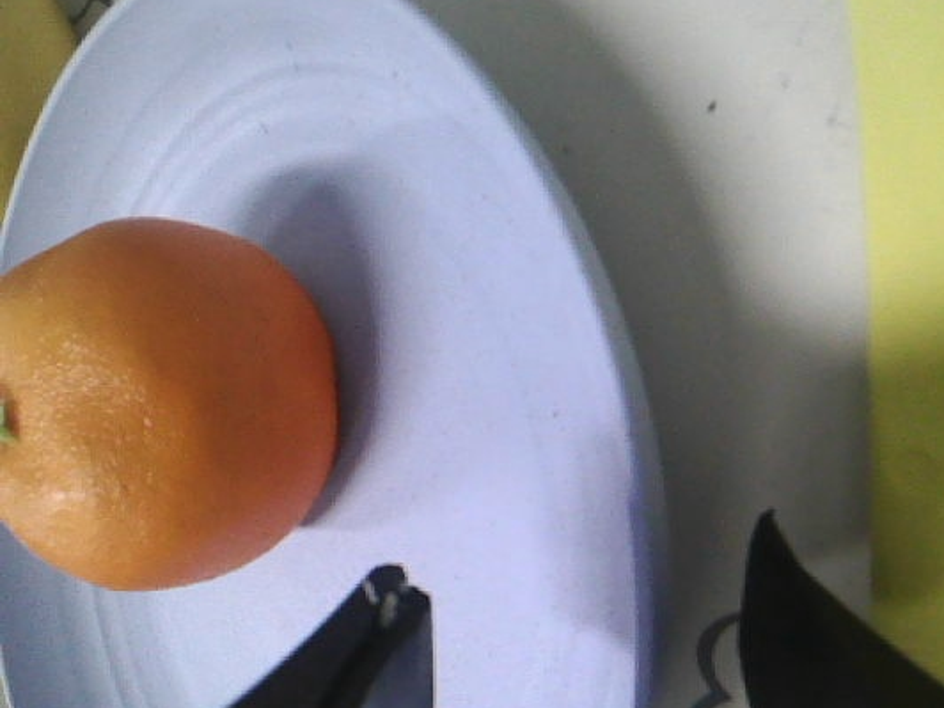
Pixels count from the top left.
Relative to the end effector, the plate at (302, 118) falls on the left.
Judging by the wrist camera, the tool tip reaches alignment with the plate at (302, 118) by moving up.
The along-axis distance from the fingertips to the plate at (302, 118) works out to 4 inches.
